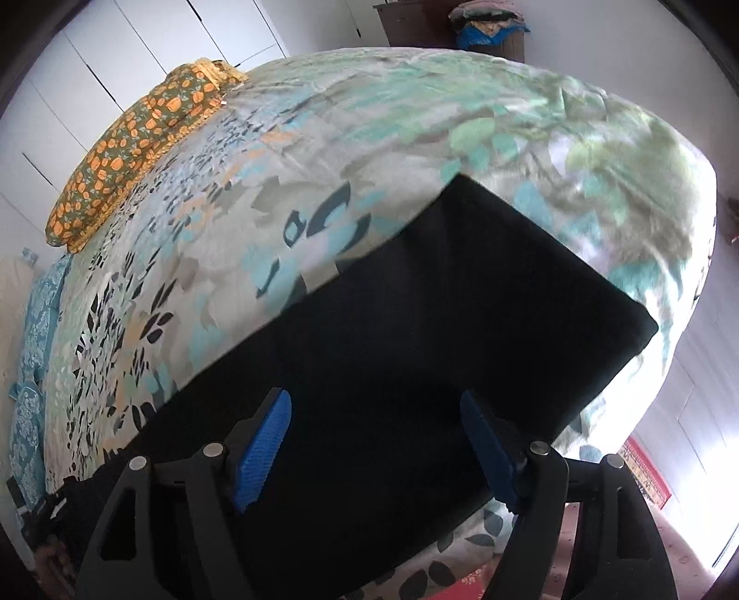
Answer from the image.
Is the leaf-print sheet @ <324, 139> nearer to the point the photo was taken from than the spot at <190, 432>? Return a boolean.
false

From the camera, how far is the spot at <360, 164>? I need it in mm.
around 229 mm

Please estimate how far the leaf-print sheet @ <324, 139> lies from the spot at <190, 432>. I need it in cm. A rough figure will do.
around 32 cm

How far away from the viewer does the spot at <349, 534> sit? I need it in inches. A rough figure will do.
around 4 in

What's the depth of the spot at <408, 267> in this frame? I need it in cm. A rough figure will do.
around 16 cm

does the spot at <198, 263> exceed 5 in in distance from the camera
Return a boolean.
true

